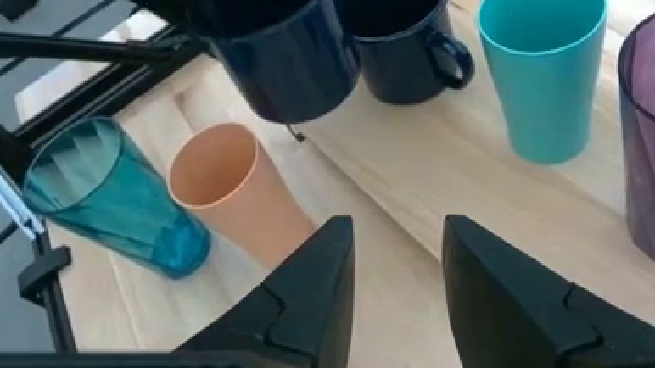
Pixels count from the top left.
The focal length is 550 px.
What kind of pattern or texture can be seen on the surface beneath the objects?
It has a light wood-grain pattern.
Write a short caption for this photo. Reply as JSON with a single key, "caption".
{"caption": "A robot gripper above a wooden surface with assorted colored cups and mugs"}
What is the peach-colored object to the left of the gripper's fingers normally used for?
Holding drinks
Q: in the gripper frame, how should the end effector translate to align with the dark navy mug at (x=274, y=31)?
5.8 cm to the left and 0.3 cm up.
